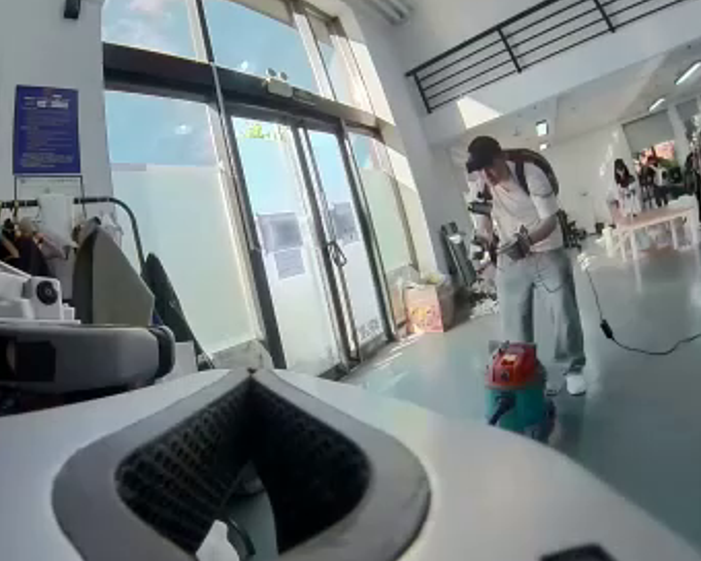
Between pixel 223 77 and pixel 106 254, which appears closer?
pixel 106 254

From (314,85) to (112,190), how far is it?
113.17 inches

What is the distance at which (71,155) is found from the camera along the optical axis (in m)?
0.941

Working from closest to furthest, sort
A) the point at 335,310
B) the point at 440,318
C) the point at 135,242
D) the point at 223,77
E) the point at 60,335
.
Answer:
the point at 60,335, the point at 135,242, the point at 223,77, the point at 335,310, the point at 440,318

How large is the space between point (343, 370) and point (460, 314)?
1.845 meters

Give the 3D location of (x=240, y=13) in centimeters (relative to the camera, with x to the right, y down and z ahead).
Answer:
(-100.0, -280.3, 237.6)

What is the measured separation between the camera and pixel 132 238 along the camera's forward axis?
3.440 feet

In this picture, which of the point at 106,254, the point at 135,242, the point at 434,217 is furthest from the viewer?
the point at 434,217

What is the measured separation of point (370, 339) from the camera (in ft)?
10.754

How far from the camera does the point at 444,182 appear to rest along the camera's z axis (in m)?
4.789

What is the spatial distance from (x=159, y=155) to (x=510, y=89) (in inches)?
182.85

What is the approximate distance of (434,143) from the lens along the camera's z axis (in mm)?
4652

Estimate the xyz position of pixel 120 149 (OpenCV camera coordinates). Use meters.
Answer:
(-1.386, -0.784, 1.434)

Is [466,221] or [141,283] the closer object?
[141,283]

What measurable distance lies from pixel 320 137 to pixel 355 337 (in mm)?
2040

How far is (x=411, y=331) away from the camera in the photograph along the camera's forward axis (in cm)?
375.3

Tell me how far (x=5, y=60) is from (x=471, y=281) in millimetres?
5190

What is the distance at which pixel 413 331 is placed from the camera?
3.742 metres

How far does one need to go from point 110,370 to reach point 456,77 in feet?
18.549

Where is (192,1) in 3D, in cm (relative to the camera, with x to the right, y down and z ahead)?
(-125.9, -248.8, 181.9)

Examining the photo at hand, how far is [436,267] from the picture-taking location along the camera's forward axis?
4.075 m

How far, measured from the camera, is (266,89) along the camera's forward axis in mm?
2373

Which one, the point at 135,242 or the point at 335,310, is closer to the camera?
the point at 135,242
